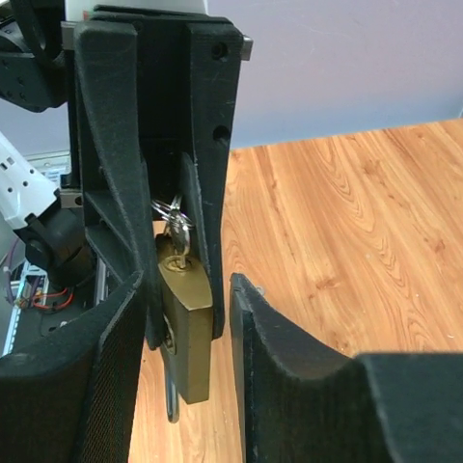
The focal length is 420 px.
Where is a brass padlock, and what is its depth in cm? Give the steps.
Location: (185, 282)
Edge pixels: (183, 261), (190, 403)
Size in pixels = √((190 - 183)² + (403 - 261)²) = 142 px
True size ≈ 5.4 cm
Distance from the camera = focal length · true size / size in pixels = 420 · 5.4 / 142 = 16.0 cm
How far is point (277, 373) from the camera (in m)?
0.062
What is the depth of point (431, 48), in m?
0.727
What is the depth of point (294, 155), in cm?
76.0
